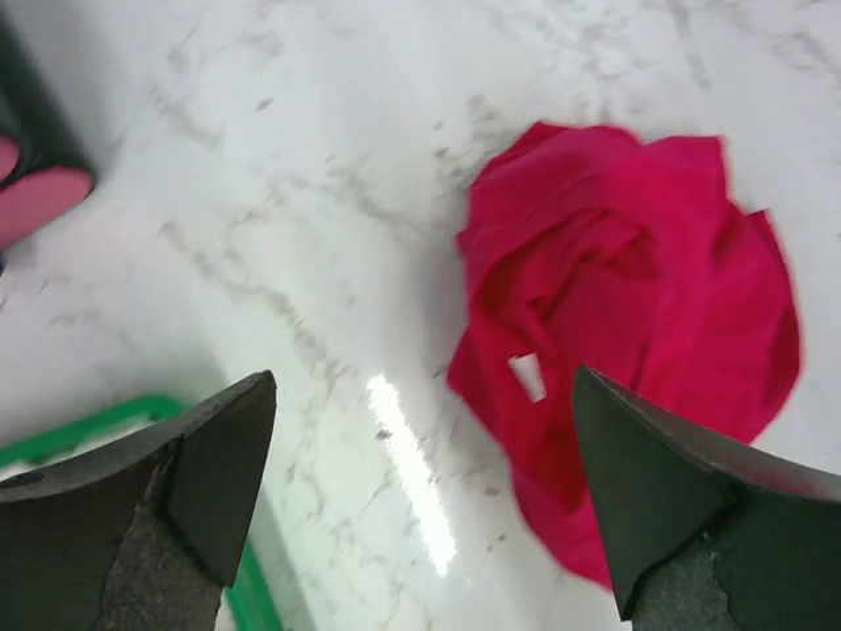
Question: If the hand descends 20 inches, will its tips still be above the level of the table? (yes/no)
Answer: No.

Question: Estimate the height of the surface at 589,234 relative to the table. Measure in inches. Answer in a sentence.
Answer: Its height is 3.4 inches.

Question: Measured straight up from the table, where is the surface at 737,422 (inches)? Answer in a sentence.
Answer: It's 1.8 inches up.

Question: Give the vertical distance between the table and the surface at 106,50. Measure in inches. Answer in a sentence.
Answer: Its height is 0.0 inches.

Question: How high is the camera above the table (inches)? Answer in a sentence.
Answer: It's 14.2 inches up.

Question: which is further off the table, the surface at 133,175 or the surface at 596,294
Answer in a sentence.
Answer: It's the surface at 596,294.

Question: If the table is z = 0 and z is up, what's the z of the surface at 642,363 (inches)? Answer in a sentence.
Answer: It's 3.7 inches up.

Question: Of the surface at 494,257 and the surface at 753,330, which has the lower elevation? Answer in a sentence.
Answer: It's the surface at 753,330.

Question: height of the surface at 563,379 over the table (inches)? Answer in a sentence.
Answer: It's 3.1 inches up.

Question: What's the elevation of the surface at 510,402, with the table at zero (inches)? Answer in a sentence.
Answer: Its height is 3.0 inches.

